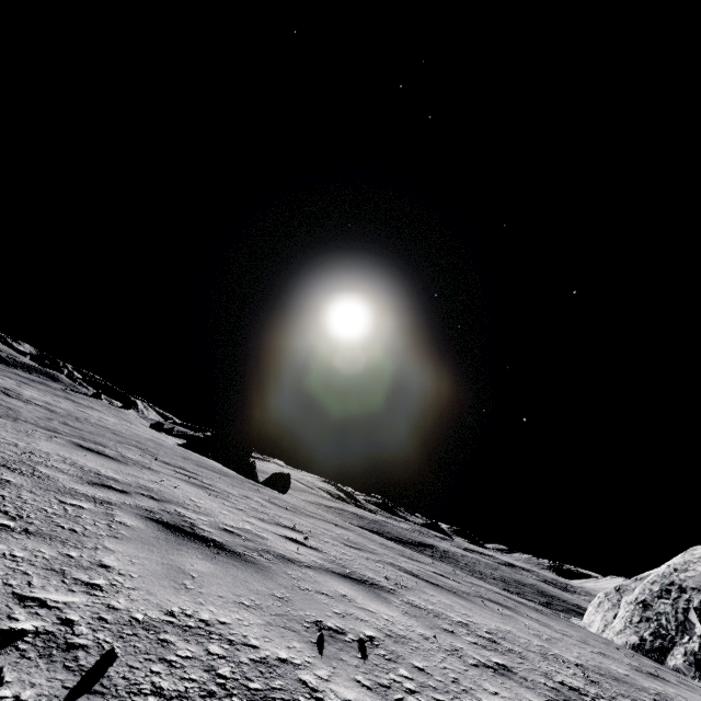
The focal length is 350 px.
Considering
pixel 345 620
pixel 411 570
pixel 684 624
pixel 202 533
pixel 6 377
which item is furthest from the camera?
pixel 6 377

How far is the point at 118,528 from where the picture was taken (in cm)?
252

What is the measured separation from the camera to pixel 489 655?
2848 mm

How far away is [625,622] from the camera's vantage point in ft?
35.8

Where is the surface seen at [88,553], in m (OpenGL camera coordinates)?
(-1.45, -1.12, -1.94)

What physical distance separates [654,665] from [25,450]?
11508 mm

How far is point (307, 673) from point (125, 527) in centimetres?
181

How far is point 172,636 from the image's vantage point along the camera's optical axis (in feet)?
4.77

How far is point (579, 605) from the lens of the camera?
54875mm

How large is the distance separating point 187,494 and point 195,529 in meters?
2.04

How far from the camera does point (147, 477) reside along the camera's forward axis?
5.24 m

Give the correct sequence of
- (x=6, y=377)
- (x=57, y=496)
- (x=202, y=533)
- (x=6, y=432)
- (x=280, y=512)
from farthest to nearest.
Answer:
(x=6, y=377)
(x=280, y=512)
(x=6, y=432)
(x=202, y=533)
(x=57, y=496)

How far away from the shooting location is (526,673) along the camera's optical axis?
277cm

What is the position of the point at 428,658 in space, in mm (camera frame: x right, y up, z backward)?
(501, -1971, -2240)

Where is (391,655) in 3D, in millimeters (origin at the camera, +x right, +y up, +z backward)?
(242, -1795, -2062)

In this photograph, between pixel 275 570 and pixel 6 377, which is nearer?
pixel 275 570

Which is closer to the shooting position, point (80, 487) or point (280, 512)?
point (80, 487)

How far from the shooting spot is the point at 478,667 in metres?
2.45

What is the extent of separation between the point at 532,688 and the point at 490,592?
245 inches

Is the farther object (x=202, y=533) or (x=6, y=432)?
(x=6, y=432)

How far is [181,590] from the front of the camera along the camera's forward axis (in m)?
1.90

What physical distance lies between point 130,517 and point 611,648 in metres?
8.95

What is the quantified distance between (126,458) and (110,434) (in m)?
5.19
